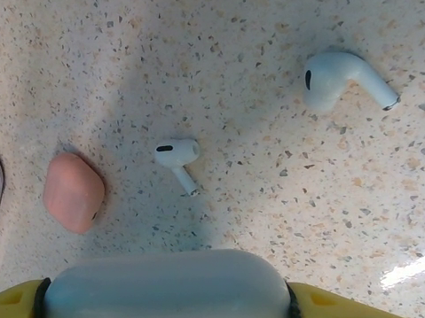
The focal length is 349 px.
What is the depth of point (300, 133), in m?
0.144
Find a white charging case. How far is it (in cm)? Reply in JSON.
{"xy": [167, 299], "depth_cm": 7.3}
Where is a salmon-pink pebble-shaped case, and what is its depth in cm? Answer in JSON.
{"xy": [74, 191], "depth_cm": 22.7}
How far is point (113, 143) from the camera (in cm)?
21.4
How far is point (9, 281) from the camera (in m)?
0.441
